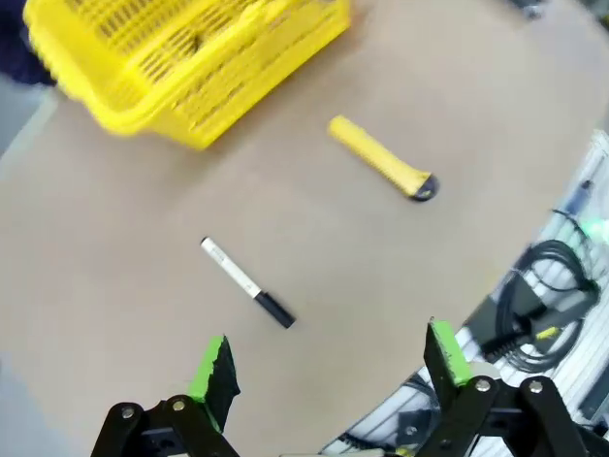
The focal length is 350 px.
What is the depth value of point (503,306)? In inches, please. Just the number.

20.0

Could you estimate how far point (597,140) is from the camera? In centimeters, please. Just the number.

55.7

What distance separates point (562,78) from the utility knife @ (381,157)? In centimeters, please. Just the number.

36.1

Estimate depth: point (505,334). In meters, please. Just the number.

0.500

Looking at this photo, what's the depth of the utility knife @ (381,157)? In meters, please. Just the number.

0.389

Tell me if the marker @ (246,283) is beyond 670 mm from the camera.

nope

